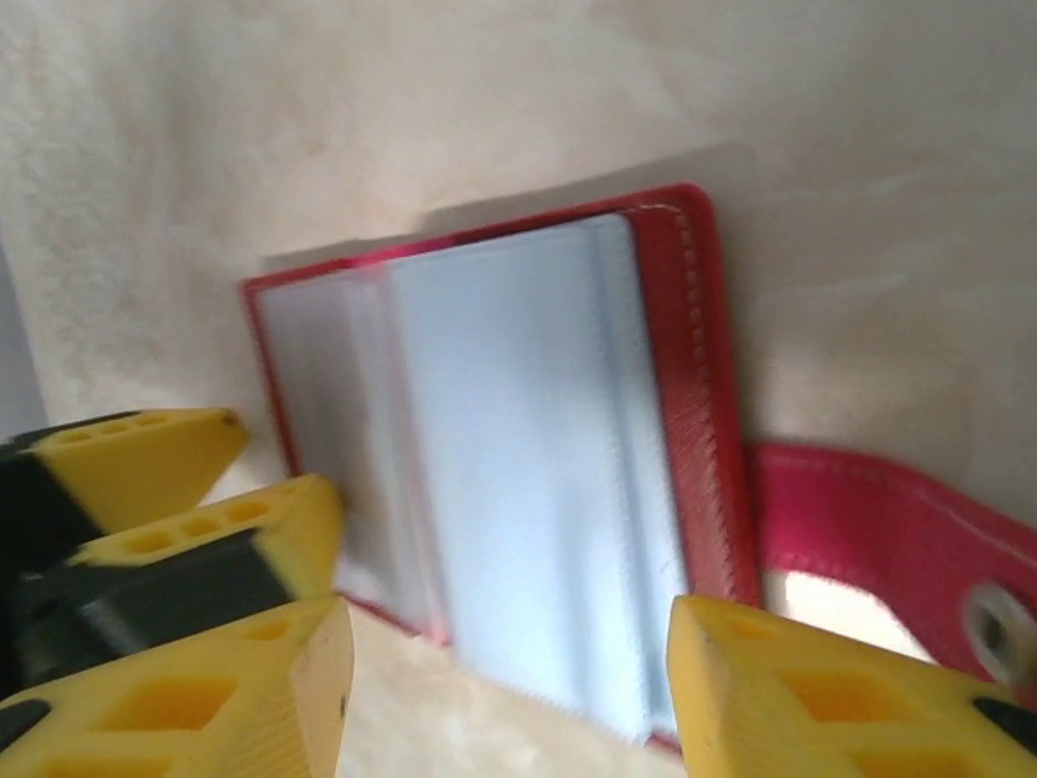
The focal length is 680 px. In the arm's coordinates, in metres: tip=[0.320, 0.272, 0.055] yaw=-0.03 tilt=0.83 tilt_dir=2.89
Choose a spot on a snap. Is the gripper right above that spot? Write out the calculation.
Snap: at (989, 614)
Going straight down, the gripper lands at: (651, 541)
Error right in the image: about 0.048 m
Error up in the image: about 0.007 m (as if seen from straight overhead; perspective puts the point's pixel below the landing spot)
Image right, in the arm's axes = (cos(yaw), sin(yaw)) = (cos(-0.03), sin(-0.03)) = (1.000, -0.030)
Image up, in the arm's axes = (-sin(yaw), cos(yaw)) = (0.030, 1.000)
Move = error right * image right + error up * image up = 0.048 * (1.000, -0.030) + 0.007 * (0.030, 1.000) = (0.048, 0.006) m
Goal = tip + move = (0.320, 0.272) + (0.048, 0.006) = (0.368, 0.278) m
Distance to move = sqrt(0.048^2 + 0.006^2) = 0.048 m
Lined up (within 0.02 m)? 0.048 >= 0.02, so no
